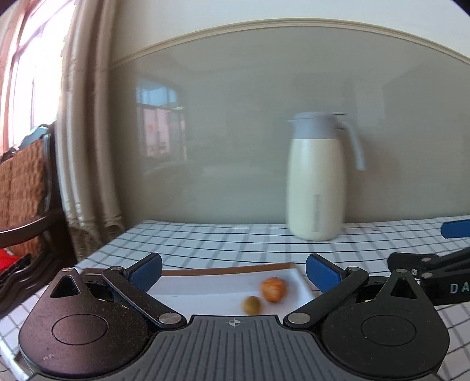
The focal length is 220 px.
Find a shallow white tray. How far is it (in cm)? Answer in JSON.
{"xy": [211, 289], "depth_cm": 29.4}
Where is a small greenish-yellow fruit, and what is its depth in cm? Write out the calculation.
Pixel: (251, 305)
Endpoints: (241, 305), (262, 305)
Apparent size = 262 - 241 = 21 px
Actual size: about 2.5 cm
Depth = focal length * actual size / apparent size = 220 * 2.5 / 21 = 26.2 cm
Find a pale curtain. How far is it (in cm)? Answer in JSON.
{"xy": [85, 146], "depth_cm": 52.7}
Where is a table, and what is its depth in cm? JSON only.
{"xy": [223, 237], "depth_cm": 50.0}
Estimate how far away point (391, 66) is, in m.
0.40
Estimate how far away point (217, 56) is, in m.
0.50
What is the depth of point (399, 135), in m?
0.45
